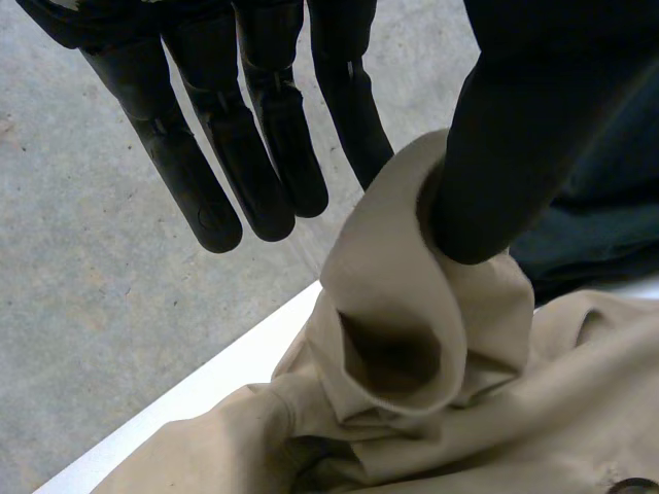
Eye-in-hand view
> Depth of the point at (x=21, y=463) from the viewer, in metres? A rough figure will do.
0.52 m
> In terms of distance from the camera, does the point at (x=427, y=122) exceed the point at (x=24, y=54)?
yes
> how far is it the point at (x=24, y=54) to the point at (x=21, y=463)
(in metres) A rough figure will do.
0.53 m
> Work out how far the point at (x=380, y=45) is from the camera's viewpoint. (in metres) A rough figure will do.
0.72 m
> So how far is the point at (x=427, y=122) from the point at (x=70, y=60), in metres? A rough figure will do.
0.58 m
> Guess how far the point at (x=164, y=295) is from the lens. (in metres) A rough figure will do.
0.58 m
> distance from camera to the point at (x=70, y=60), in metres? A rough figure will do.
0.53 m
